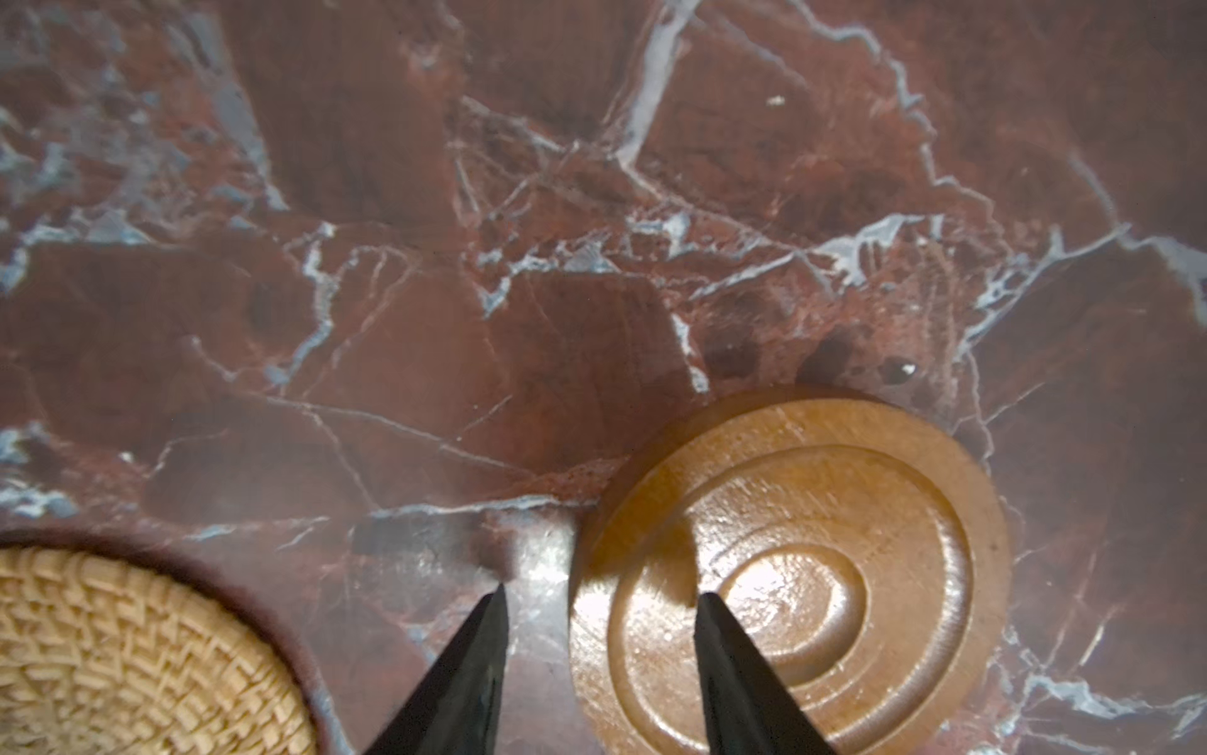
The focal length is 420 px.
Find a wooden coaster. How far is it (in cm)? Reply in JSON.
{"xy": [815, 507], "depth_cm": 9.5}
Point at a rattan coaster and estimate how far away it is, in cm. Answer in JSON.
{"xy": [132, 667], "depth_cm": 9.6}
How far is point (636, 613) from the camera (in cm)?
9.7
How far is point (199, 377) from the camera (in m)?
0.087
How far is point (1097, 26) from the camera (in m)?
0.085
